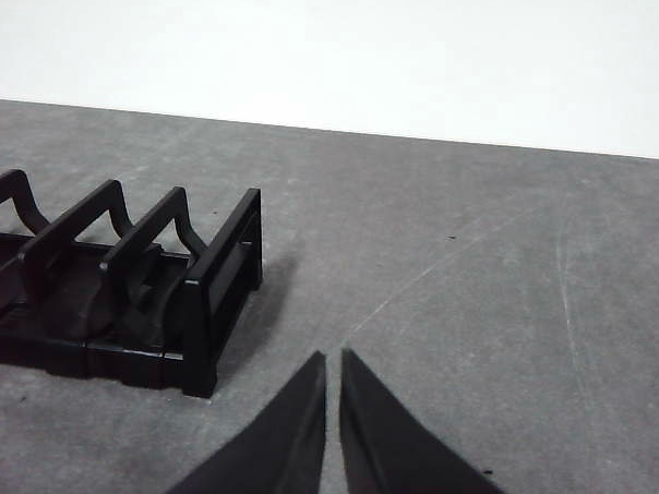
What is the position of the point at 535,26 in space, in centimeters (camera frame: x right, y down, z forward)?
(26.3, -28.2, 63.3)

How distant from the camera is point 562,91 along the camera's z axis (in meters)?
0.668

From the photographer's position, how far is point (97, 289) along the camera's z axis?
0.329 m

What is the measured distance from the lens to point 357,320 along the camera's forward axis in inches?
13.67

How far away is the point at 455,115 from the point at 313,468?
67.1 centimetres

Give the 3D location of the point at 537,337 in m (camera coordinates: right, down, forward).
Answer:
(0.144, 0.063, 0.341)

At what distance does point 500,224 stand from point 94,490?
1.334ft

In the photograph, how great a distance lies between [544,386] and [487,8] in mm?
514

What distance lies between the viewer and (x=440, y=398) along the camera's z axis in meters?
0.288

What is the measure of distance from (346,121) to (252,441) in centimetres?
68.0

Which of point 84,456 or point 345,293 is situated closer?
point 84,456

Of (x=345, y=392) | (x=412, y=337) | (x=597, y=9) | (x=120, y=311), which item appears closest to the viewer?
(x=345, y=392)

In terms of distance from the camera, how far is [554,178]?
61.2 cm

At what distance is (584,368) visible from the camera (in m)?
0.318

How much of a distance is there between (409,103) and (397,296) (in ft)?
1.345

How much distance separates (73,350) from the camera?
0.279m

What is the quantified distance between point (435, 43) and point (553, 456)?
0.553 meters

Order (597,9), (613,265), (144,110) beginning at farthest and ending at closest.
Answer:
1. (144,110)
2. (597,9)
3. (613,265)

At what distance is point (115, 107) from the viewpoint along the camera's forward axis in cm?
75.2

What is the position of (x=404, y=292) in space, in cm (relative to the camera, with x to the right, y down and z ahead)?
(5.8, 3.5, 37.9)

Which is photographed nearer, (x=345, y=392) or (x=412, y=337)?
(x=345, y=392)

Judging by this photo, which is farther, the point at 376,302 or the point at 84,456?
the point at 376,302

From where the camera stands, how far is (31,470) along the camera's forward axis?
23.3 cm
